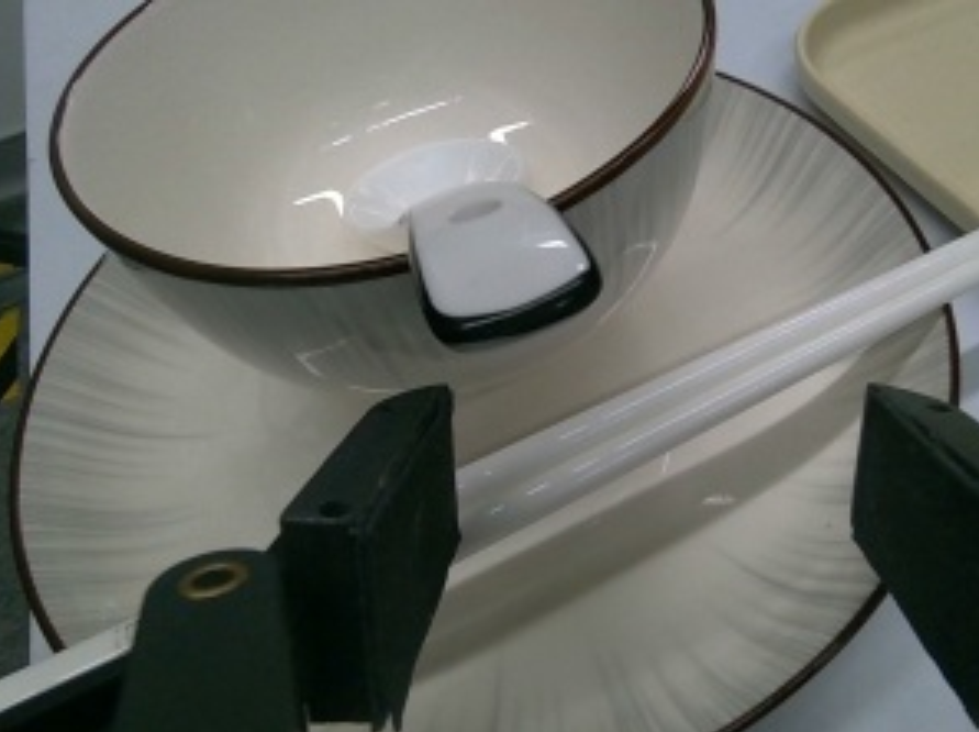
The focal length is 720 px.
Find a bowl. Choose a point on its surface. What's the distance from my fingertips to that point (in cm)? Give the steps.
Where the fingertips would meet: at (644, 443), depth ≈ 11.4 cm
Bowl: at (245, 107), depth ≈ 15.0 cm
Forward = object depth - fingertip depth = 15.0 - 11.4 = 3.6 cm
Right of the fingertips ≈ -8.1 cm
Down from the fingertips ≈ -6.8 cm
Total distance = √(forward² + right² + down²) = √(3.6² + (-8.1)² + (-6.8)²) = 11.2 cm
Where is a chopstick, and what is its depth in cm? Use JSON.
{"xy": [522, 483], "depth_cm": 9.3}
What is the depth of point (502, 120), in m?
0.175
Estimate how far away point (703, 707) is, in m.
0.104
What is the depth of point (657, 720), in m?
0.106
